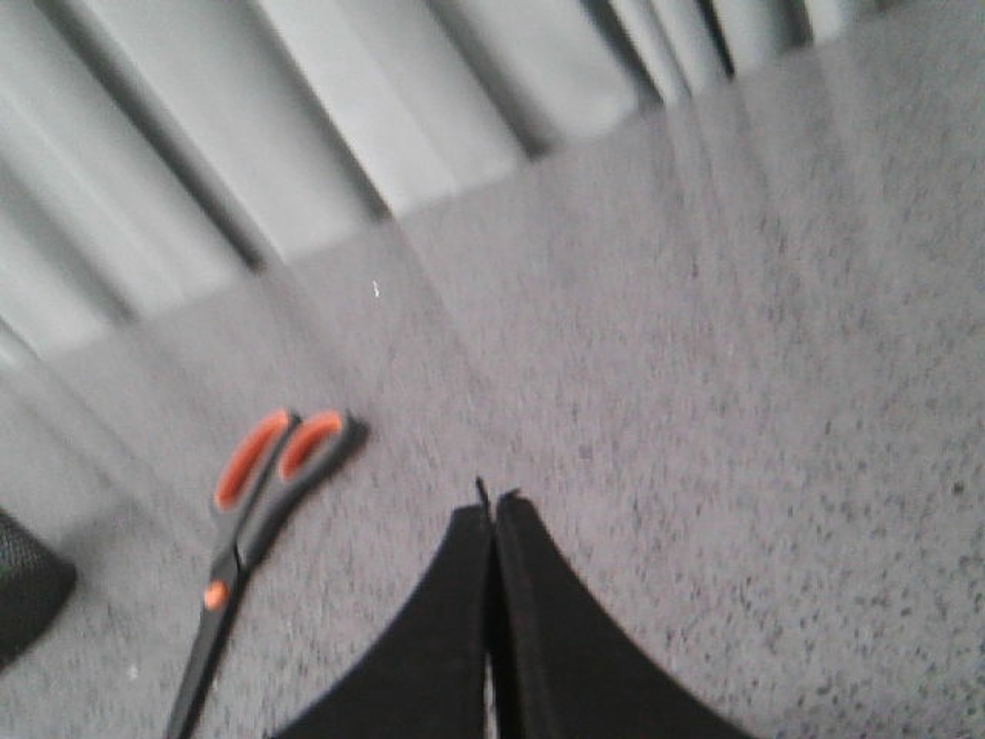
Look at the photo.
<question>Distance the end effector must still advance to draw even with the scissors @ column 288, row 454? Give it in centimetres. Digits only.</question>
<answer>24.7</answer>
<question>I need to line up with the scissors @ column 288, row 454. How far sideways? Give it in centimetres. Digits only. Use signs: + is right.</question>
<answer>-10.5</answer>
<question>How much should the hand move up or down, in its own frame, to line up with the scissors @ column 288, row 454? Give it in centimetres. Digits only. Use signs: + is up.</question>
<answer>-11.4</answer>
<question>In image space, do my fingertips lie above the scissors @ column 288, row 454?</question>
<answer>no</answer>
